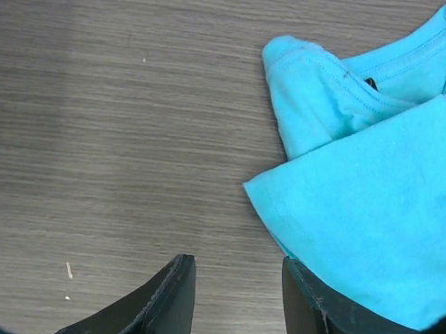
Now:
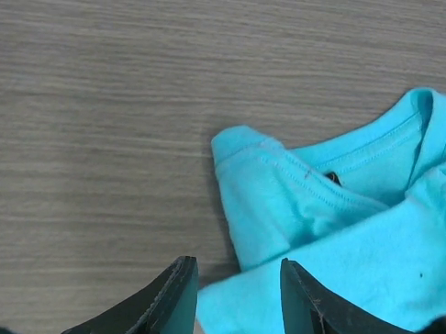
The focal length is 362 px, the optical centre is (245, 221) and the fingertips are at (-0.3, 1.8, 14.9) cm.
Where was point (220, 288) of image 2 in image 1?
[270, 176]
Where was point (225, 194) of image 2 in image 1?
[274, 93]
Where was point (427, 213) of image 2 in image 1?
out of view
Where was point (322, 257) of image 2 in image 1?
[360, 147]
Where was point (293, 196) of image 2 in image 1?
[334, 94]
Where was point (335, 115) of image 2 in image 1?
[377, 32]
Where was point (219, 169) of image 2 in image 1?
[269, 72]
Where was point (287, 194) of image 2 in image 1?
[328, 92]
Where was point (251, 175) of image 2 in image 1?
[296, 74]
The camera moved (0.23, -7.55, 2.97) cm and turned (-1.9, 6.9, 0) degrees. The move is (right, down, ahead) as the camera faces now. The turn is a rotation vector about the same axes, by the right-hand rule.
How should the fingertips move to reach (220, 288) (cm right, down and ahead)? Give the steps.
In image 1: (270, 176)
Lens distortion: small
Corrected for the turn = (270, 176) rotated by (1.9, -6.9, 0) degrees = (226, 164)
Shift in y = 164 - 288 = -124 px
Pixels from centre = 164 - 221 = -57 px
Depth = (focal length · move down - pixels from centre · move ahead) / shift = (362 · (-7.55) - (-57) · 2.97) / (-124) = (-2733.1 - (-169.29)) / (-124) = -2563.81 / (-124) = 20.7 cm
Right of the camera = (x - centre x) · depth / focal length = (220 - 245) · 20.7 / 362 = -1.4 cm
Down from the camera = (y - centre y) · depth / focal length = (288 - 221) · 20.7 / 362 = 3.8 cm
From the fingertips = (right, down, depth) - fingertips = (-1.4, 3.8, 20.7) - (-0.3, 1.8, 14.9) = (-1.1, 2.0, 5.8) cm
If I closed now, would that point be between the fingertips? no
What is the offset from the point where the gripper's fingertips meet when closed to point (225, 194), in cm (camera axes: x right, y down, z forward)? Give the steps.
In image 1: (274, 93)
Lens distortion: small
Corrected for the turn = (274, 93) rotated by (1.9, -6.9, 0) degrees = (230, 80)
Shift in y = 80 - 194 = -114 px
Pixels from centre = 80 - 221 = -141 px
Depth = (focal length · move down - pixels from centre · move ahead) / shift = (362 · (-7.55) - (-141) · 2.97) / (-114) = (-2733.1 - (-418.77)) / (-114) = -2314.33 / (-114) = 20.3 cm
Right of the camera = (x - centre x) · depth / focal length = (225 - 245) · 20.3 / 362 = -1.1 cm
Down from the camera = (y - centre y) · depth / focal length = (194 - 221) · 20.3 / 362 = -1.5 cm
From the fingertips = (right, down, depth) - fingertips = (-1.1, -1.5, 20.3) - (-0.3, 1.8, 14.9) = (-0.8, -3.3, 5.4) cm
If I closed now, would that point be between the fingertips? no
